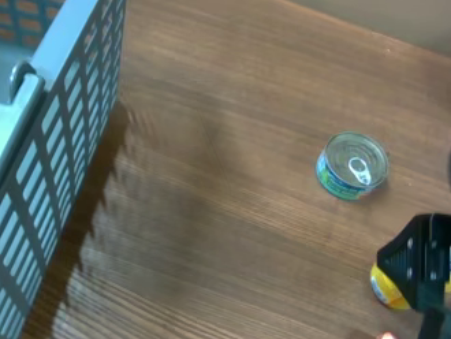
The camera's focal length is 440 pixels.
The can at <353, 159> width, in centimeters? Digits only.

7.2

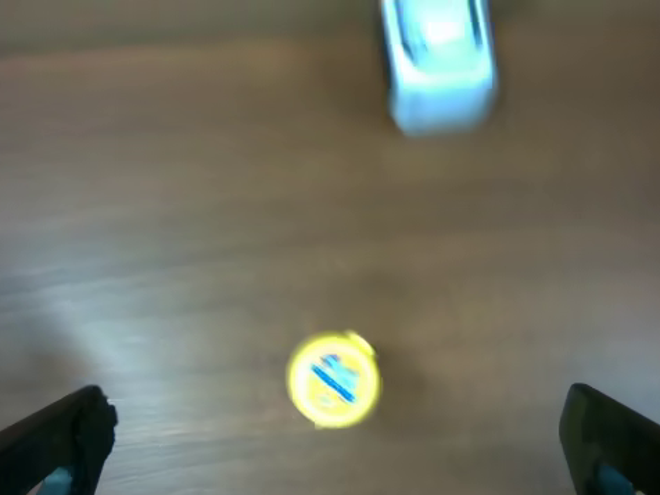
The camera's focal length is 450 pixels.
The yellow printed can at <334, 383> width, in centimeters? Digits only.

5.8

